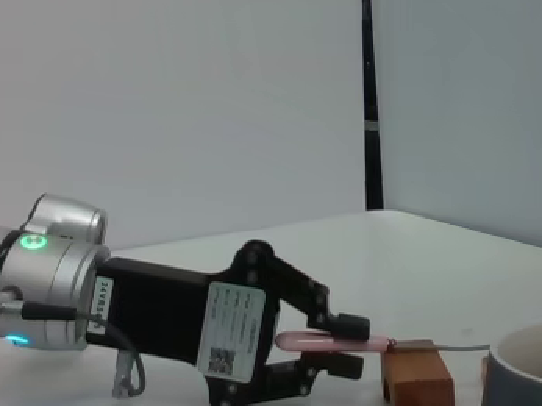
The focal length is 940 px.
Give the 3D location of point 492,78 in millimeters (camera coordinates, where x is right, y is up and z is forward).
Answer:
(212, 119, 888)

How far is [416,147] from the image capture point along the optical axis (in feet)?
3.373

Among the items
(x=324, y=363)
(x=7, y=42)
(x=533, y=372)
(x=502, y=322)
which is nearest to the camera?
(x=533, y=372)

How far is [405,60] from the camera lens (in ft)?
3.343

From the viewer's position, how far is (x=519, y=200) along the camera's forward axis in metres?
0.885

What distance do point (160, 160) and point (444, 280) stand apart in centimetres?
33.1

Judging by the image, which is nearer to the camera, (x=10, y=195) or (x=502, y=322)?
(x=502, y=322)

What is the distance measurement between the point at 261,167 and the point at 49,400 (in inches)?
19.26

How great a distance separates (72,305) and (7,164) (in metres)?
0.427

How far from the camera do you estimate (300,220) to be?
1.047 m

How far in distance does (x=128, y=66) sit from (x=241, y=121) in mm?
134

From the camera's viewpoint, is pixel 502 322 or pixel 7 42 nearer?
pixel 502 322

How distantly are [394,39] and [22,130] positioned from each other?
1.332 feet

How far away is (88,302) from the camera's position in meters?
0.506

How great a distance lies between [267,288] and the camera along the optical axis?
503mm

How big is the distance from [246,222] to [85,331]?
1.696ft

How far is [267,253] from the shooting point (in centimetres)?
50.6

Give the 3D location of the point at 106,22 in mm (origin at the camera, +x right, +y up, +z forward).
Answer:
(-156, 172, 909)

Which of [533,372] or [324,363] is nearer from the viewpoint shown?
[533,372]

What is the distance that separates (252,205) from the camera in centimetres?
101.7

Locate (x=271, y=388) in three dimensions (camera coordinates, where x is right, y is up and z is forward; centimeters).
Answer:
(0.0, -10.0, 51.9)

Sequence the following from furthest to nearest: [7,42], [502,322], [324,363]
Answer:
[7,42] → [502,322] → [324,363]

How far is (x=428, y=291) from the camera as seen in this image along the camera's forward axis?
2.450 ft
